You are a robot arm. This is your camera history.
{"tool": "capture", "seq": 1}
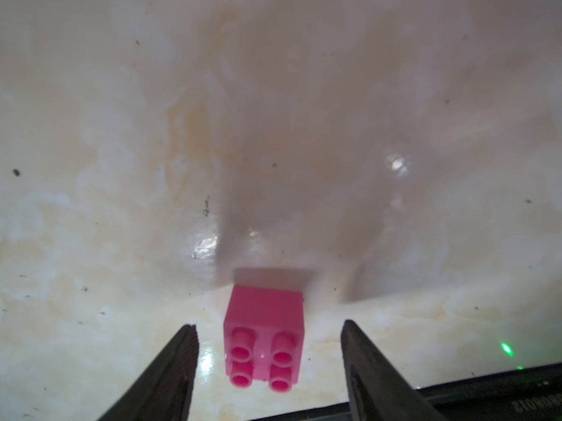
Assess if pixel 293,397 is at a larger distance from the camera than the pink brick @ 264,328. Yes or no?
yes
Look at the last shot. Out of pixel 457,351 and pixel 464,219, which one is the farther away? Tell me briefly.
Farther: pixel 457,351
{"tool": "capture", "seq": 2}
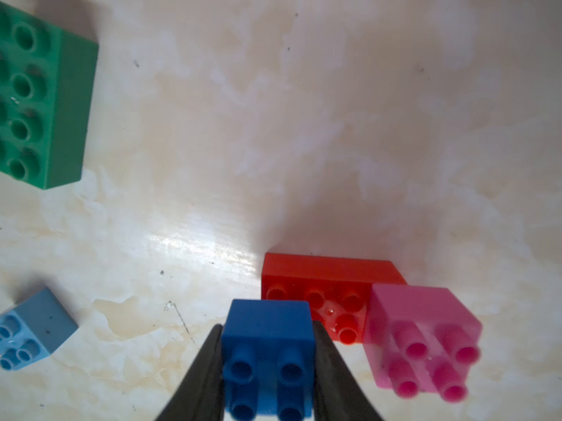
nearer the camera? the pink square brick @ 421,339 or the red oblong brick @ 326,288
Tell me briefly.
That would be the pink square brick.
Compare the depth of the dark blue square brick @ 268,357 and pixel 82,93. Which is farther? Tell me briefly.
Pixel 82,93, I'd say.
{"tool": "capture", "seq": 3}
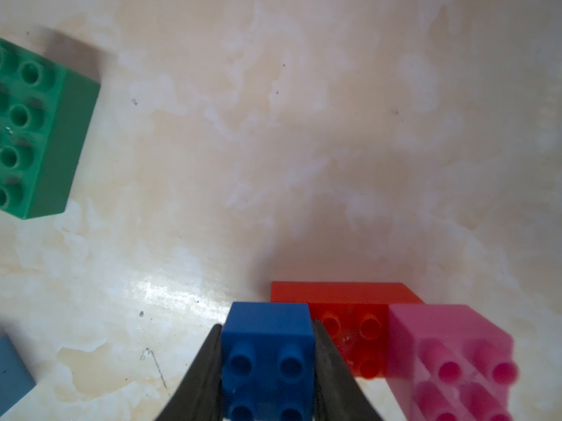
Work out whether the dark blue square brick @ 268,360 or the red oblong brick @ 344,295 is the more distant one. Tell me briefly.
The red oblong brick is the farther one.
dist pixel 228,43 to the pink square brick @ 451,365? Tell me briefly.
It's about 0.134 m.
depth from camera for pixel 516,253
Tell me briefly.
About 0.111 m.
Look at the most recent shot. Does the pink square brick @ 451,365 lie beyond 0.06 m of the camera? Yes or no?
yes
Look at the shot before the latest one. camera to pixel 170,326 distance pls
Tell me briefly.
I'd estimate 0.143 m.
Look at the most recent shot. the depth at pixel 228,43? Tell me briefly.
Approximately 0.096 m.
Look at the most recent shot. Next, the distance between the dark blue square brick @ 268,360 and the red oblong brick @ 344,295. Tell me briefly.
Around 0.041 m, point to point.
